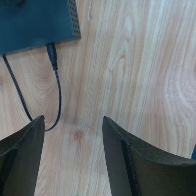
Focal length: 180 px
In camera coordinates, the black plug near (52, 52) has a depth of 16.8 centimetres.
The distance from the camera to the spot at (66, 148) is 21.5 centimetres.
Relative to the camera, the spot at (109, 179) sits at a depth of 12.1 centimetres.
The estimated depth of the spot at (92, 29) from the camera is 17.2 centimetres.
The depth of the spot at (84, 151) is 21.0 centimetres.
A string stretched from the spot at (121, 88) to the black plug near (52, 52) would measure 7.7 centimetres.
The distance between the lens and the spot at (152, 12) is 15.8 centimetres.
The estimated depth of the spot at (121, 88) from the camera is 18.1 centimetres.
